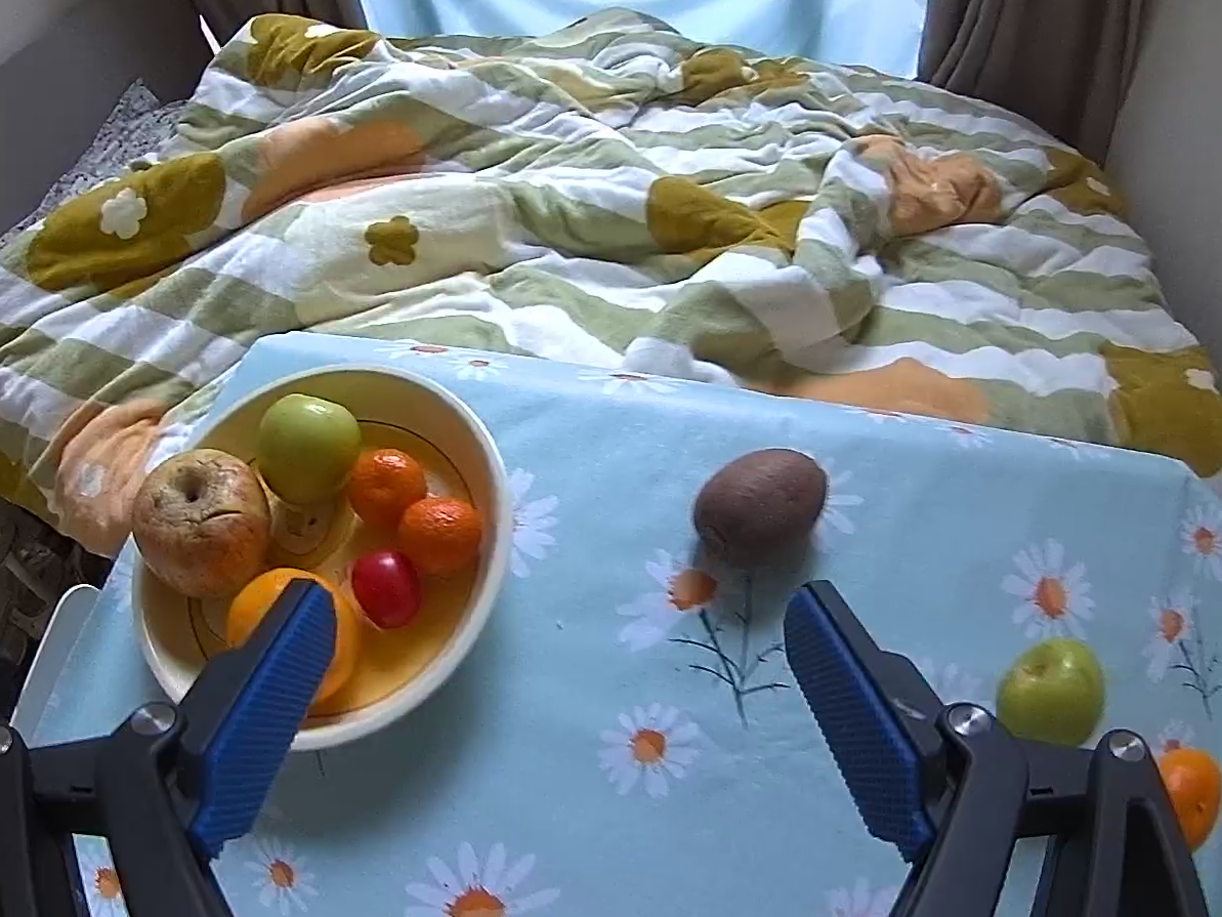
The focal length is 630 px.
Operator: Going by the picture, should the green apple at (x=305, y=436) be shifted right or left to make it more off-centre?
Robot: left
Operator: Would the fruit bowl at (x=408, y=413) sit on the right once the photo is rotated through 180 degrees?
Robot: yes
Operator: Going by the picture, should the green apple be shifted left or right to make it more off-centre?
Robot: left
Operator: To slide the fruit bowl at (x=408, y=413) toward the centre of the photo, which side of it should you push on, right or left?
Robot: left
